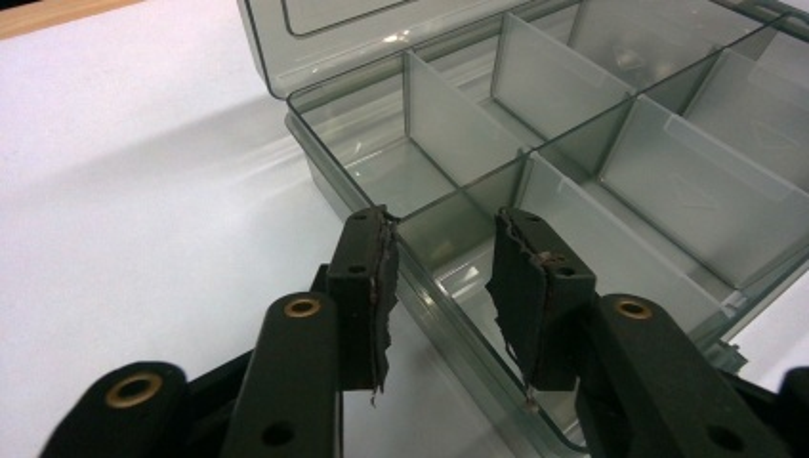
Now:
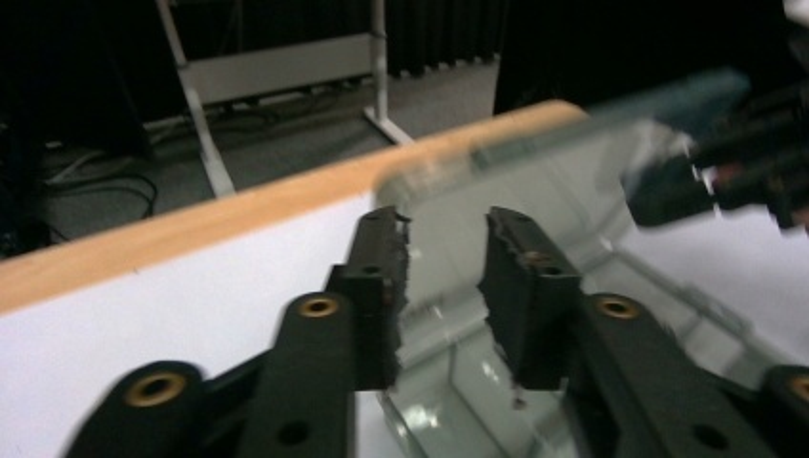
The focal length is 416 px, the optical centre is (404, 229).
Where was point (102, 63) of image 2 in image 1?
out of view
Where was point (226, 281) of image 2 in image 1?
[113, 49]
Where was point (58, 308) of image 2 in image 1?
out of view
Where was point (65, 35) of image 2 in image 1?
out of view
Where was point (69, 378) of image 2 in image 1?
out of view
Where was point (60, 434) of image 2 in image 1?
out of view
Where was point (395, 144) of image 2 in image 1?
out of view
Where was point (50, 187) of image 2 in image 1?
out of view
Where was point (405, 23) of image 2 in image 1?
out of view
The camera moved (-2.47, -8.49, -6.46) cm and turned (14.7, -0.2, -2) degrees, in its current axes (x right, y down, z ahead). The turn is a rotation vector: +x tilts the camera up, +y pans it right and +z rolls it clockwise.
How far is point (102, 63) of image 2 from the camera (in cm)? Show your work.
Match in image 1: out of view, so can't triangulate
Estimated depth ~ 124.5 cm
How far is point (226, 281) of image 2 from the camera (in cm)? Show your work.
Match in image 1: (113, 49)
Lens distortion: small
Corrected for the turn = (113, 49) rotated by (-14.7, 0.2, 2) degrees = (141, 157)
Disparity in y = 157 - 281 = -124 px
Pixels from centre = 157 - 229 = -72 px
Depth = (focal length * move down - pixels from centre * move ahead) / disparity = (416 * (-8.49) - (-72) * (-6.46)) / (-124) = (-3531.84 - 465.12) / (-124) = -3996.96 / (-124) = 32.2 cm
